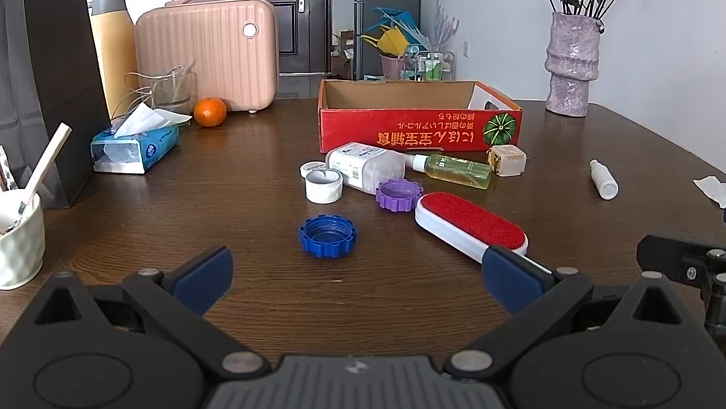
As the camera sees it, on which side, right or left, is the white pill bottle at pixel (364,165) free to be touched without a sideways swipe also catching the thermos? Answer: Right.
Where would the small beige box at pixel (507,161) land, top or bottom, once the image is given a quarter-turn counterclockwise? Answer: Top.
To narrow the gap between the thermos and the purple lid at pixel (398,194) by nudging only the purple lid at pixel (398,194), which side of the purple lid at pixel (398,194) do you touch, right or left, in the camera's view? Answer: Right.
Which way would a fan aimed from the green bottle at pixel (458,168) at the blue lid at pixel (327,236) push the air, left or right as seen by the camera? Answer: Left.
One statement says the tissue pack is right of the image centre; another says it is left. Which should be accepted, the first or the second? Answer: The second.
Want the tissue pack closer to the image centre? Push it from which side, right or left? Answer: Left.
